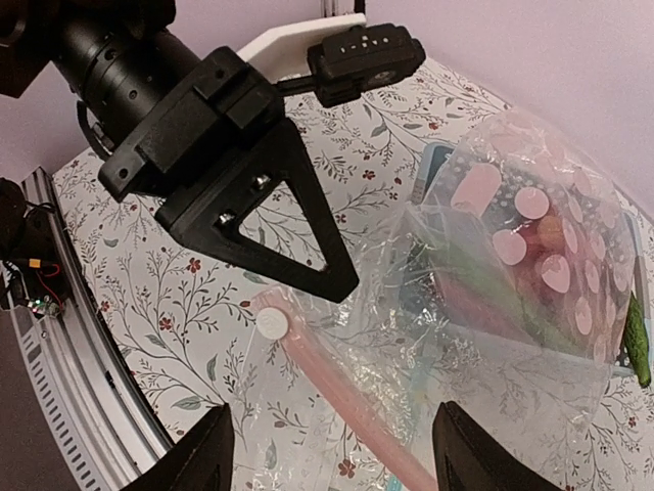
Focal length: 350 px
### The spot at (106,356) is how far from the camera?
Approximately 33.1 cm.

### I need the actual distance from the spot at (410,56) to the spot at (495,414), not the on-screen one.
Looks like 33.4 cm.

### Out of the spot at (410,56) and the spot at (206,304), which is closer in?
The spot at (410,56) is closer to the camera.

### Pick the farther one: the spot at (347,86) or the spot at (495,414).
The more distant is the spot at (495,414).

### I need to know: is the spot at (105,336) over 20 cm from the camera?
Yes

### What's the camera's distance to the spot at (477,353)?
About 33.3 cm from the camera.

